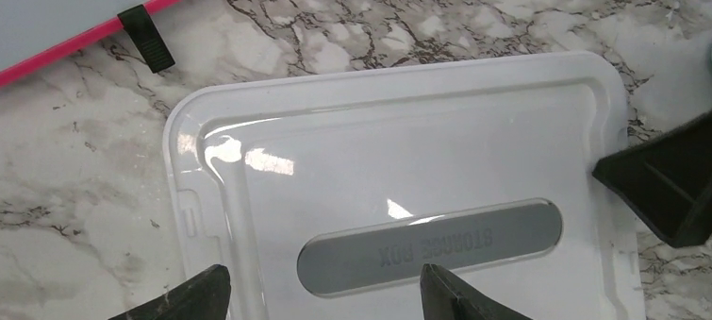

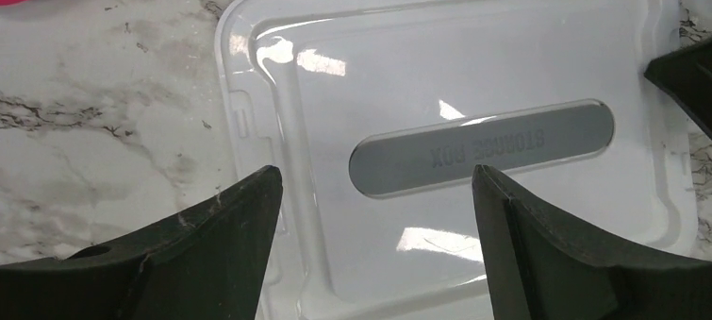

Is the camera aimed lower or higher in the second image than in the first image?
lower
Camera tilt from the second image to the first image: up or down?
up
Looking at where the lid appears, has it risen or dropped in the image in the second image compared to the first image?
risen
